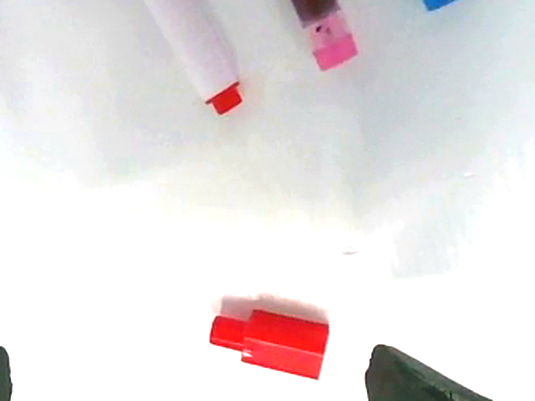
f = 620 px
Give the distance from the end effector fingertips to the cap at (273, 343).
approx. 36 mm

